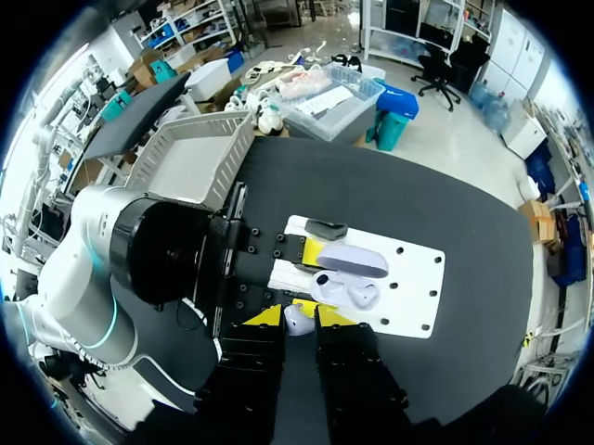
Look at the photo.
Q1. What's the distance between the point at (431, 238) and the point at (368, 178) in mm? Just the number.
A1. 171

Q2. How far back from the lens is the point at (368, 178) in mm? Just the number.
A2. 363

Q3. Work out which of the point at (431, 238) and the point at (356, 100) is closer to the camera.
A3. point at (431, 238)

